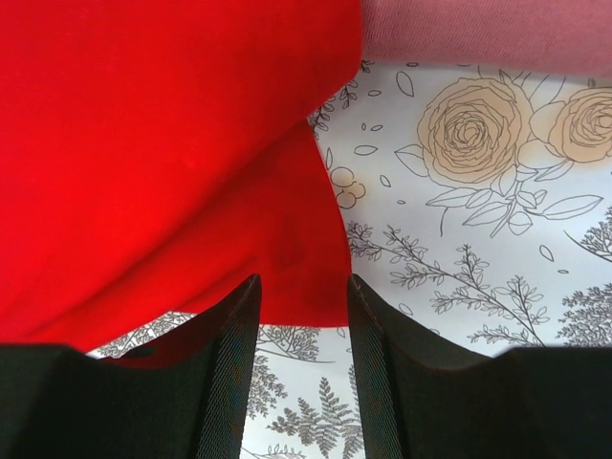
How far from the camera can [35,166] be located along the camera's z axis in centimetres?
17.3

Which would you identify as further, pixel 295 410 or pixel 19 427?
pixel 295 410

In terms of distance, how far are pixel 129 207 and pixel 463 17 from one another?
0.489ft

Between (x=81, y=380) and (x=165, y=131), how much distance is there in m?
0.139

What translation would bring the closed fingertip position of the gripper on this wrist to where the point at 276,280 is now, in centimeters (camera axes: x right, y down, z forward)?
(-1.2, 0.3, 2.5)

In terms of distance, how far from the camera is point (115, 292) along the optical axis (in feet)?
0.605

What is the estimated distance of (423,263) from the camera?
0.533 feet

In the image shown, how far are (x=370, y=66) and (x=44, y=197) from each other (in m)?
0.160

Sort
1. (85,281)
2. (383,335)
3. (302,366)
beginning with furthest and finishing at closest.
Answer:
(302,366) → (85,281) → (383,335)

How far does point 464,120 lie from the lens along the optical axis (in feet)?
0.452

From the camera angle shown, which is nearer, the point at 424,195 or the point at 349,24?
the point at 349,24

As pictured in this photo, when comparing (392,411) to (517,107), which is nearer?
(392,411)

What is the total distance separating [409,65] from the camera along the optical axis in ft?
0.438

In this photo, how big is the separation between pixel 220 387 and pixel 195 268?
0.105m

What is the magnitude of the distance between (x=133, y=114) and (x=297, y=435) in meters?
0.191

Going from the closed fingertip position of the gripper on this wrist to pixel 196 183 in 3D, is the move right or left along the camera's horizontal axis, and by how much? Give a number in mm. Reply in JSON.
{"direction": "left", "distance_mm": 46}

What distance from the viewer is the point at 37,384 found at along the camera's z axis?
0.106ft

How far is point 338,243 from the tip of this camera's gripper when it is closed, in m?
0.026

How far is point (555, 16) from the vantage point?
0.094m

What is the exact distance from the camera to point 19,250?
0.181 m

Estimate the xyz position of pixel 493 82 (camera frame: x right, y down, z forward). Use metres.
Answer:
(0.066, -0.053, 0.131)

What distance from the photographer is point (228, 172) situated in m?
0.160

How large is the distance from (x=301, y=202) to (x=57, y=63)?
11.5 cm

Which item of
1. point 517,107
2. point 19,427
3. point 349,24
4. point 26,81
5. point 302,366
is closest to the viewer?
point 19,427

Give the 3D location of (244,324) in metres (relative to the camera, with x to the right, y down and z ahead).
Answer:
(-0.017, 0.026, 0.106)

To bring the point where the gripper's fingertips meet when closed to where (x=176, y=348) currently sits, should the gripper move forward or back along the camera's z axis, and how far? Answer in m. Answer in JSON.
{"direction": "back", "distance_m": 0.073}

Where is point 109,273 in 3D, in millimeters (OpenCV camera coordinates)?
(-91, 19, 173)
